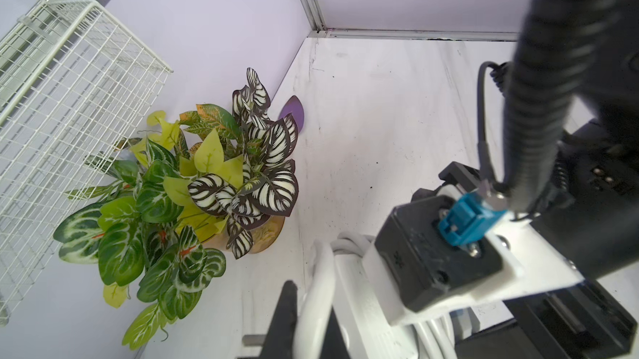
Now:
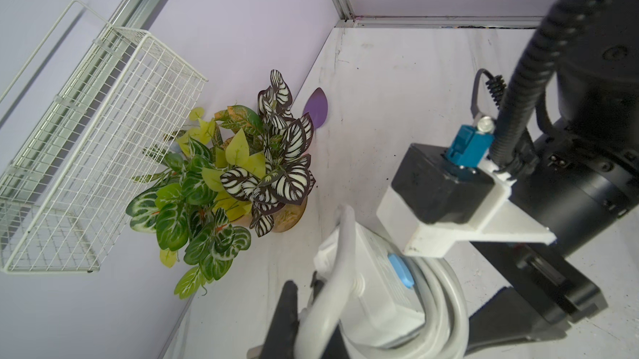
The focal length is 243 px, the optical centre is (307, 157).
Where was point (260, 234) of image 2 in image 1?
[237, 255]
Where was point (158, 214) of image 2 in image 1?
[102, 238]
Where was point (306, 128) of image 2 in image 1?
[290, 129]
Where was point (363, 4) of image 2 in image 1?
[334, 15]
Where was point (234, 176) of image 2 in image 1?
[205, 186]
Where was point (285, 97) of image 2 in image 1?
[262, 98]
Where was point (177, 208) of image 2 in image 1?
[128, 228]
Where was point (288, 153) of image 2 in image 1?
[270, 158]
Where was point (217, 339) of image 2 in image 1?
out of view
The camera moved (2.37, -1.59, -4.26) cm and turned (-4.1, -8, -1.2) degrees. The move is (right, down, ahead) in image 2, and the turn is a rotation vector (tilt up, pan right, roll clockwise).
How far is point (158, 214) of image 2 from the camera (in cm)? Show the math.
Same point in image 1: (102, 238)
Lens distortion: small
Without the rotation = (102, 238) rotated by (4.1, 8, 1.2) degrees = (156, 209)
Shift in y = 209 - 214 = -5 px, too small to triangulate
Estimated depth ~ 29.8 cm
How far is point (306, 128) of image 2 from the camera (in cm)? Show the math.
Same point in image 1: (290, 129)
Lens distortion: small
Without the rotation = (290, 129) rotated by (4.1, 8, 1.2) degrees = (325, 111)
Shift in x = 325 - 306 = 19 px
Pixels from centre = 325 - 307 = 18 px
Depth = (focal length * move right - pixels from centre * move ahead) / shift = (243 * 2.37 - 18 * (-4.26)) / 19 = (575.91 - (-76.68)) / 19 = 652.59 / 19 = 34.3 cm
